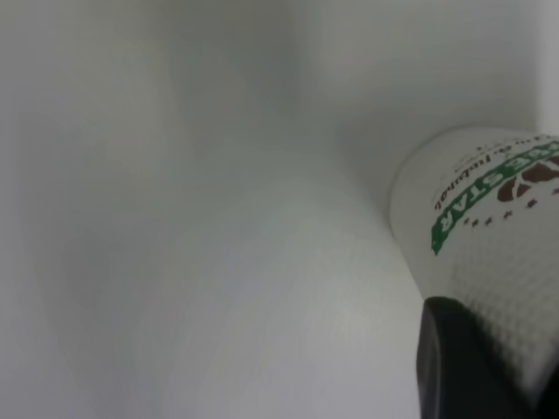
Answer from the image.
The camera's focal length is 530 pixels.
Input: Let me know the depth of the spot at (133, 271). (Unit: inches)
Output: 8.2 inches
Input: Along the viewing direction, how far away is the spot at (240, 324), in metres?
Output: 0.222 metres
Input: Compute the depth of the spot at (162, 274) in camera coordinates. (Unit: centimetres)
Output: 21.1 centimetres
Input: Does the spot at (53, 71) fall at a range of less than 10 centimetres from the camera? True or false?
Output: False
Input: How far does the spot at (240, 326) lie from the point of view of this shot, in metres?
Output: 0.222 metres
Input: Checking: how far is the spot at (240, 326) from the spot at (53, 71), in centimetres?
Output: 11.9 centimetres
